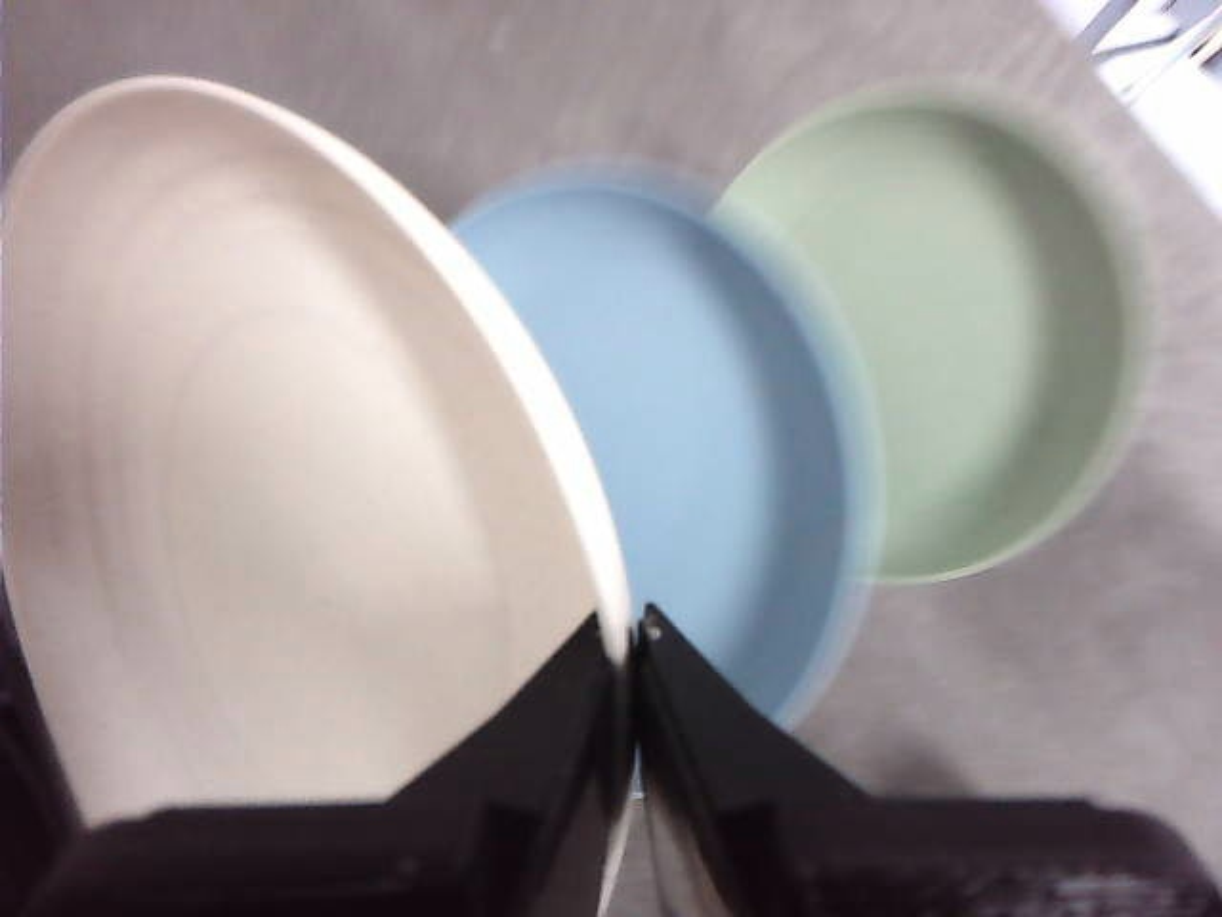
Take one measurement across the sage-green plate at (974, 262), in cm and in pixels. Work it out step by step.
Real size ≈ 18.4 cm
Edges: (869, 98), (1054, 527)
Apparent size = √((1054 - 869)² + (527 - 98)²) = 467 px
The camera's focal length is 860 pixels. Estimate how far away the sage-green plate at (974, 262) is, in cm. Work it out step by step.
Distance = focal length × real size / apparent size = 860 × 18.4 / 467 = 33.9 cm
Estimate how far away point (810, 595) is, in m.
0.259
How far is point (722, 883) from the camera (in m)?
0.070
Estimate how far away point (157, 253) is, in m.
0.166
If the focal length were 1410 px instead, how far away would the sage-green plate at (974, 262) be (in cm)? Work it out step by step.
Distance = focal length × real size / apparent size = 1410 × 18.4 / 467 = 55.6 cm
